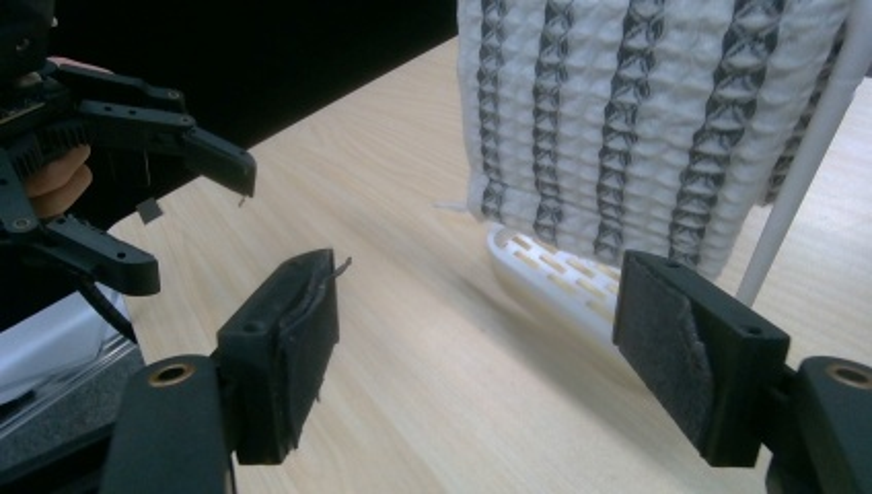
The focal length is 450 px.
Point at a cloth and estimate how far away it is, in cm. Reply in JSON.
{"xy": [636, 124], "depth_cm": 16.6}
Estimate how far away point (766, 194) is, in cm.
16.2
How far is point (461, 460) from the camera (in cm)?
23.4
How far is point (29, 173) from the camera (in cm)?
20.4
